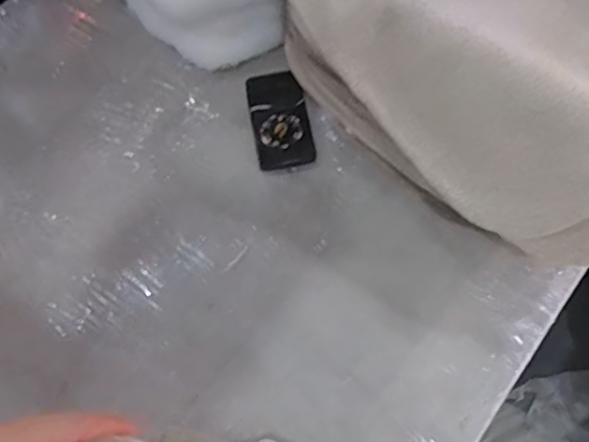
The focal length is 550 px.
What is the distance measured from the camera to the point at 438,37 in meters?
0.553

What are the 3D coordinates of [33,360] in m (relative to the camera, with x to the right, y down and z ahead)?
(-0.308, 0.166, 0.655)

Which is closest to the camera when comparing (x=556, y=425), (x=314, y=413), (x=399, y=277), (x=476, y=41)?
(x=476, y=41)

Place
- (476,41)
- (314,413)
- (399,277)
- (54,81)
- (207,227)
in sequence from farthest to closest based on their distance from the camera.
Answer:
1. (54,81)
2. (207,227)
3. (399,277)
4. (314,413)
5. (476,41)

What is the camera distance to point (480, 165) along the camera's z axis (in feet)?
1.820

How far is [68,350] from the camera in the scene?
0.659m

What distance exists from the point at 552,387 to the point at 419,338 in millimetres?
854

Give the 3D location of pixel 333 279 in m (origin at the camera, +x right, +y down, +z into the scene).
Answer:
(0.049, 0.073, 0.674)

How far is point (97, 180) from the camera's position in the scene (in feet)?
2.617

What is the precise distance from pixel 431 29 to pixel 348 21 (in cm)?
8.6

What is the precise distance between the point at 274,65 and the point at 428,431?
556mm

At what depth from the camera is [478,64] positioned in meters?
0.537

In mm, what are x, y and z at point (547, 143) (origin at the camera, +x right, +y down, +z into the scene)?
(240, -72, 523)

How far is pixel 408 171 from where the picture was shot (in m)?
0.704

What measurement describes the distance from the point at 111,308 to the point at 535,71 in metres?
0.538

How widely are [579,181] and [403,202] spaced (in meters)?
0.228

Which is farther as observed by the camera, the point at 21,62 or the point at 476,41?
the point at 21,62

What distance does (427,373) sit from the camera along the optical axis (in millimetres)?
605

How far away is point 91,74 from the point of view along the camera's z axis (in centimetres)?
93.7

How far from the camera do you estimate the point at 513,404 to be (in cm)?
127.8

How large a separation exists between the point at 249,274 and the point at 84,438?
28.3cm
